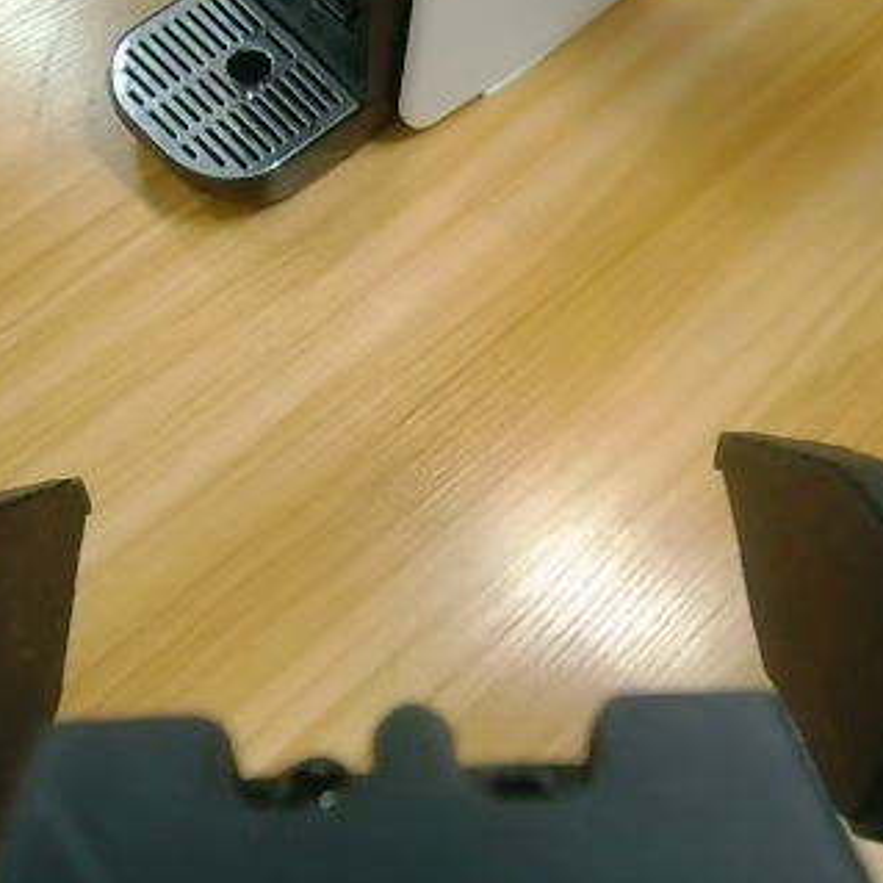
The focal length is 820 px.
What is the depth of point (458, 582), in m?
0.31
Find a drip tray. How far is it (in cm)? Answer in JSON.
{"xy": [214, 81], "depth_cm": 32.4}
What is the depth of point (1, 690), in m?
0.10
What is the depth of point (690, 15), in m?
0.40
